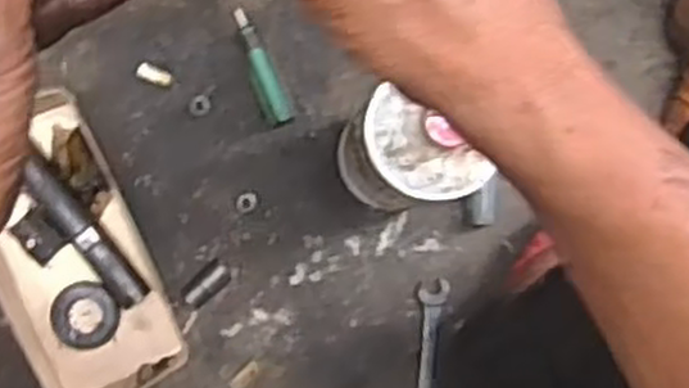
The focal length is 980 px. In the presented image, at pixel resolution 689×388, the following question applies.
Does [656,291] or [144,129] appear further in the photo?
[144,129]

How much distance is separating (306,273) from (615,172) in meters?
0.511

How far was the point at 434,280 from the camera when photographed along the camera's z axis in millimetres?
773

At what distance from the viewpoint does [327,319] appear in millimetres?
768

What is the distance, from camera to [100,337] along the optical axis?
73.4 cm

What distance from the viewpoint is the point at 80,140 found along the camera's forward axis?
2.356 feet

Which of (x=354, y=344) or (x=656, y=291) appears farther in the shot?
(x=354, y=344)

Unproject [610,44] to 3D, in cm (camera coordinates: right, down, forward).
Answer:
(21.4, -12.1, 81.0)

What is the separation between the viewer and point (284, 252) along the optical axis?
76.5cm

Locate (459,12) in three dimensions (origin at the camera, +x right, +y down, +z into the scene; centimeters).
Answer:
(3.0, -4.8, 26.1)

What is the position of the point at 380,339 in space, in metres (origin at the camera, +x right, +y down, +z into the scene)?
(0.028, 0.114, 0.768)

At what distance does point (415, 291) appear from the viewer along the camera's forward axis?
772mm

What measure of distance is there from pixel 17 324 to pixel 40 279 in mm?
41

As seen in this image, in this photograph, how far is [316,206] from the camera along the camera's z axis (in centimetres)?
76.7

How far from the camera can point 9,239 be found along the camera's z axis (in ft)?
2.383

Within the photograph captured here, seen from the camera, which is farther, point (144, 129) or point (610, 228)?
point (144, 129)

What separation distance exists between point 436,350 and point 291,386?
117mm

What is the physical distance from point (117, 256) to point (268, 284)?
0.395ft

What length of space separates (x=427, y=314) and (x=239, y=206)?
170mm

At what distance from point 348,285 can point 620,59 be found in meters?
0.285

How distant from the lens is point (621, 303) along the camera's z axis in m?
0.296
